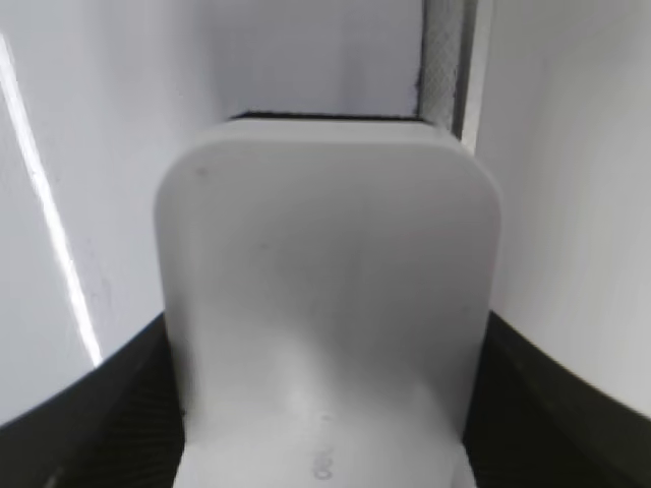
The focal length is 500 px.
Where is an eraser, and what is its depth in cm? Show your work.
Position in the image: (326, 275)
Opposite edges: (165, 300), (488, 300)
Span in the image = 488 - 165 = 323 px
True span: about 6.0 cm
Depth = focal length * true span / span in the image = 500 * 6.0 / 323 = 9.3 cm
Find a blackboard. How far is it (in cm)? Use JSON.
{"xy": [102, 132], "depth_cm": 16.7}
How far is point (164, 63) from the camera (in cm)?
15.6
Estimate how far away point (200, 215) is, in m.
0.086
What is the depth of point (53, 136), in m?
0.168
